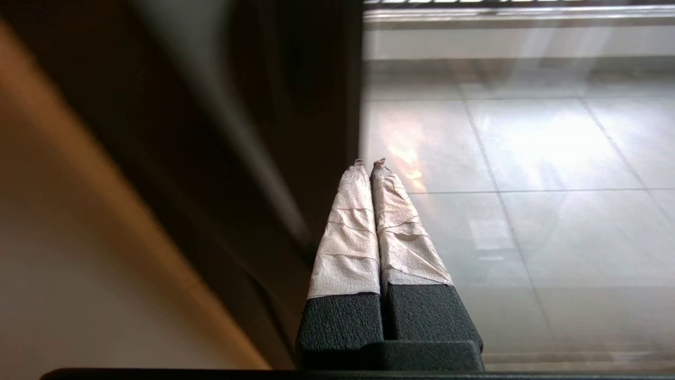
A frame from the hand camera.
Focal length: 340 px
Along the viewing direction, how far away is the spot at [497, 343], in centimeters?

Estimated at 104.4cm.

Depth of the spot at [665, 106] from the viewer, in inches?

About 65.4in.

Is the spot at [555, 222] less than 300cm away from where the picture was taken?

yes

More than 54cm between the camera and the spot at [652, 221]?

yes

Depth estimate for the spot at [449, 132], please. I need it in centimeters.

The spot at [449, 132] sits about 158.4cm away.

